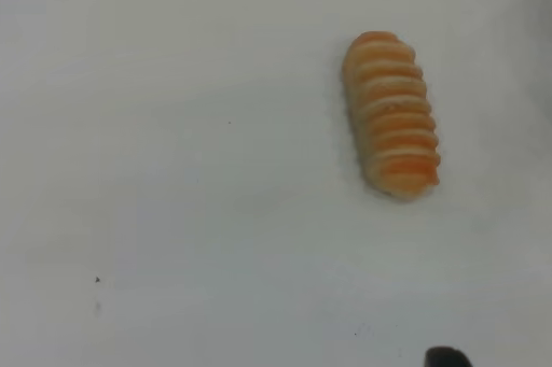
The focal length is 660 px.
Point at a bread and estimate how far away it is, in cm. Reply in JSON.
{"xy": [394, 115], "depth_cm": 50.9}
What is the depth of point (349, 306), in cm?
49.1
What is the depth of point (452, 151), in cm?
54.8
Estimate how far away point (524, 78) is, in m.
0.582
